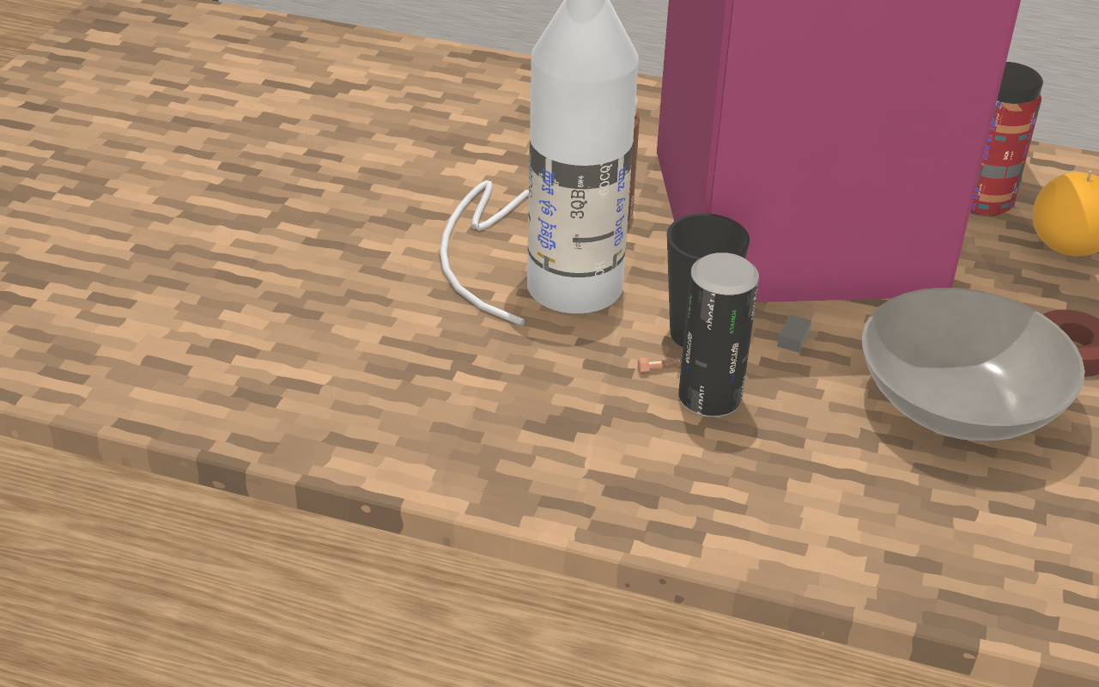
(1) Depth to the bolt at pixel column 656, row 364, please. (Unit: metres) Digits only.
Solution: 1.28
(2) How far into the scene is the block at pixel column 794, row 333, counting from the camera in metres? Digits only.
Solution: 1.31
(3) I'm wondering how far the bolt at pixel column 656, row 364 is from the bowl at pixel column 971, row 362. (Unit: metres) Digits only.
Solution: 0.27
(4) What depth would a depth sensor at the camera report for the bowl at pixel column 971, row 362 in metres? Digits only.
Solution: 1.29
